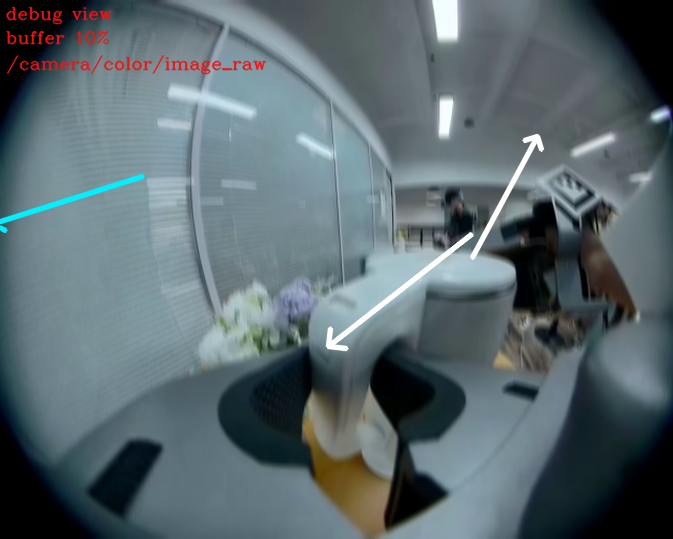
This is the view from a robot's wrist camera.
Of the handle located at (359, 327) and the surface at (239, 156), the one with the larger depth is the surface at (239, 156).
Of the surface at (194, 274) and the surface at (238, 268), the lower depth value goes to the surface at (194, 274).
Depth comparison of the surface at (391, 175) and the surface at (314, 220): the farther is the surface at (391, 175).
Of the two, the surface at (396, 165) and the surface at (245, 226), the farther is the surface at (396, 165).
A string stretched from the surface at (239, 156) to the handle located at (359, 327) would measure 80.3 centimeters.
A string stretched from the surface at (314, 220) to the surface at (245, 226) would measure 49.7 centimeters.
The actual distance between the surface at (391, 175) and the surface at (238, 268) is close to 356.7 centimeters.
